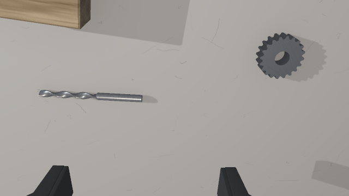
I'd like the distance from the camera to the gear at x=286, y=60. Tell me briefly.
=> The depth at the gear at x=286, y=60 is 7.9 inches.
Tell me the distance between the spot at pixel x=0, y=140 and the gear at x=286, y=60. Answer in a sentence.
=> The estimated distance from the gear at x=286, y=60 to the spot at pixel x=0, y=140 is 9.7 inches.
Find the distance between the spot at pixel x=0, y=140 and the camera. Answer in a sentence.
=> Relative to the camera, the spot at pixel x=0, y=140 sits at a depth of 9.2 inches.
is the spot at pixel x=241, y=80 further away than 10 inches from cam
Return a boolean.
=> False
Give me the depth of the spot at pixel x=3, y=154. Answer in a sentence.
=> The camera is separated from the spot at pixel x=3, y=154 by 9.5 inches.
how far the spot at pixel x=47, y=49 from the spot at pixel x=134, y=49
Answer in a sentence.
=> Measured point to point, the spot at pixel x=47, y=49 and the spot at pixel x=134, y=49 are 2.5 inches apart.
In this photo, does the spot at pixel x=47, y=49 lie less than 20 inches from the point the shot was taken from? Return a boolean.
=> True
